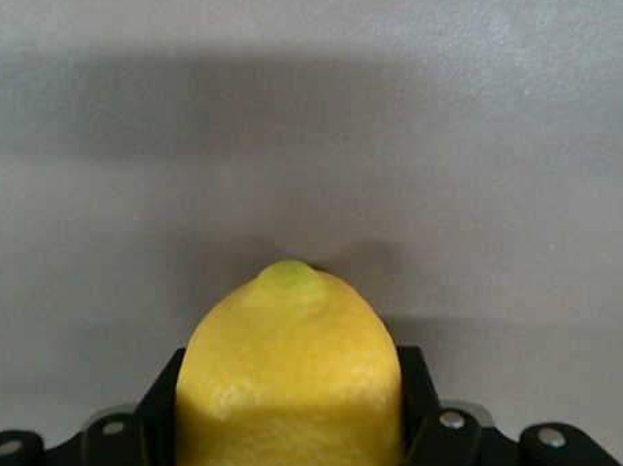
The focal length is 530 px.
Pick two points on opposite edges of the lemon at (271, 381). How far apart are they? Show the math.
Real size ~ 5.2 cm
Edges: (178, 381), (400, 381)
Size in the image = 400 - 178 = 222 px
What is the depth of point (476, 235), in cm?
15.6
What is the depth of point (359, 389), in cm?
11.5
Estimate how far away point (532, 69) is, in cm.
14.6
